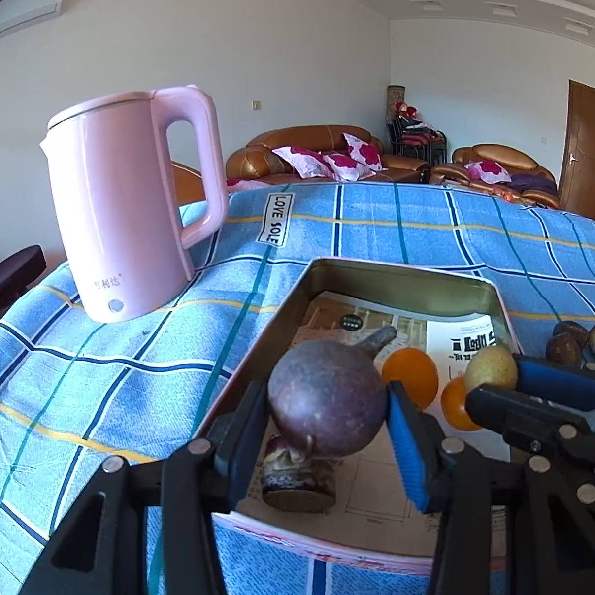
1. In terms of distance to the camera, which is greater: the pink kettle or the purple fruit at (327, 394)?
The pink kettle.
2. is the purple fruit at (327, 394) thinner than 3.2 inches across
Answer yes or no.
Yes.
3. Calculate the distance from the purple fruit at (327, 394) to the pink kettle at (125, 238). Roughly is fine.
9 inches.
